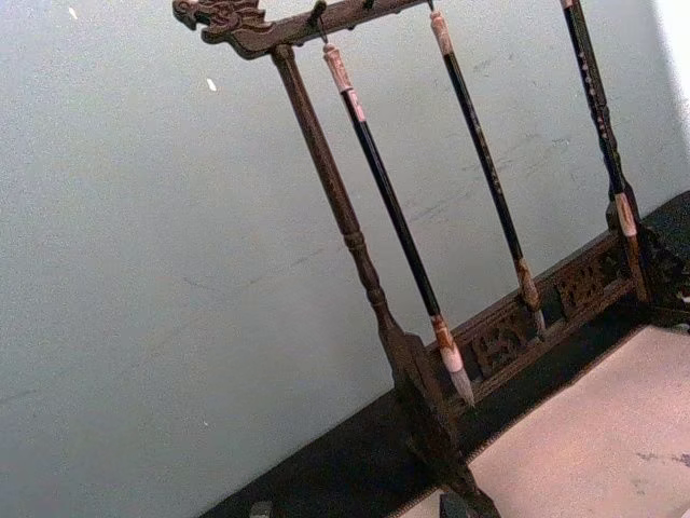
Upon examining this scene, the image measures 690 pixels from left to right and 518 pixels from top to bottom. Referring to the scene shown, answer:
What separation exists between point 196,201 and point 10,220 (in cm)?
14.2

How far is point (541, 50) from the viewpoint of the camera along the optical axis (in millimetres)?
476

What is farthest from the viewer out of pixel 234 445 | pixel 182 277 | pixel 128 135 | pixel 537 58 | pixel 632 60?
pixel 632 60

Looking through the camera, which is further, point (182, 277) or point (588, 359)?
point (182, 277)

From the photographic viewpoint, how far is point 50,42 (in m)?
0.32

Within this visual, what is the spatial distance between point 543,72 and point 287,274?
36.9 centimetres

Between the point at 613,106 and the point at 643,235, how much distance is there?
0.28 metres

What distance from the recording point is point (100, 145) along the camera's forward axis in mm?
346

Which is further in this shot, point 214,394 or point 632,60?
point 632,60

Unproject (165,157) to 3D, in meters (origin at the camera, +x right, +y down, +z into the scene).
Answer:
(-0.156, -0.082, 0.364)

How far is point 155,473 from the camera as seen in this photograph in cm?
40.2

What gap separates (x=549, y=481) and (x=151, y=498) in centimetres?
36.3

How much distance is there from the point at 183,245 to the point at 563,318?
317mm

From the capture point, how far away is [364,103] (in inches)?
16.30

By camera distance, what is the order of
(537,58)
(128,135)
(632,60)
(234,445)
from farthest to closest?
(632,60), (537,58), (234,445), (128,135)

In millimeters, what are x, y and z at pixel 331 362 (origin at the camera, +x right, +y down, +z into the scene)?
(-16, 115, 445)

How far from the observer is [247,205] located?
0.39m

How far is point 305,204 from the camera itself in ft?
1.35

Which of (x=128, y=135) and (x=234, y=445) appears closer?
(x=128, y=135)

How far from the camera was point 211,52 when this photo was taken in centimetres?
36.3

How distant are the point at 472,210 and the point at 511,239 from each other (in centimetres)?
19.8

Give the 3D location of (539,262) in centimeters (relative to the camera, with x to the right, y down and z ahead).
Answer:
(23.6, 1.3, 51.9)

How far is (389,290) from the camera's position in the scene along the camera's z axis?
457 mm
